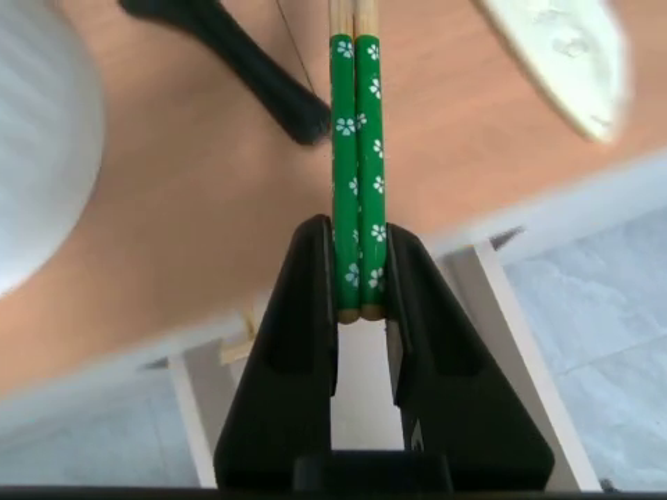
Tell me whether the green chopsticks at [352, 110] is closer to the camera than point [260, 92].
Yes

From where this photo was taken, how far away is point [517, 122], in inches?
Approx. 7.7 inches

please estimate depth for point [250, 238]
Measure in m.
Approx. 0.201 meters

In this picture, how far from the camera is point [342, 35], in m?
Approx. 0.136 meters

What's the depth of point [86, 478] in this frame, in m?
Approx. 0.945 meters

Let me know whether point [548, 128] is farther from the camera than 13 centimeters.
Yes

